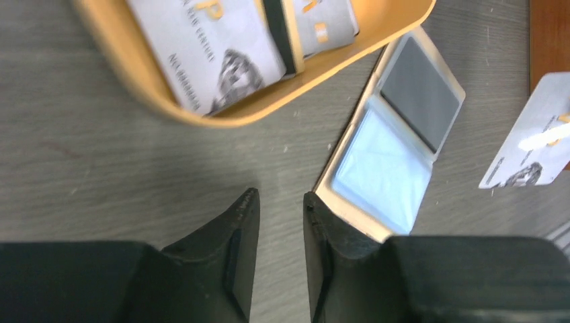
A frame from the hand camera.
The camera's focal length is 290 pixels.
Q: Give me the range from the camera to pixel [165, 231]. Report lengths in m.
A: About 0.144 meters from the camera.
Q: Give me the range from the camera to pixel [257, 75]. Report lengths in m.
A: About 0.144 meters from the camera.
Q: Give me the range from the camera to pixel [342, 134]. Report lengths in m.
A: About 0.200 meters from the camera.
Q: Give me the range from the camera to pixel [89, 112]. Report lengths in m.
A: About 0.123 meters from the camera.
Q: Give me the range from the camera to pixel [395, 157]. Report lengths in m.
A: About 0.221 meters from the camera.
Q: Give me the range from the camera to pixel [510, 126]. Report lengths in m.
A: About 0.339 meters from the camera.
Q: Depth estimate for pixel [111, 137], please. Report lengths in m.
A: That's 0.129 meters.
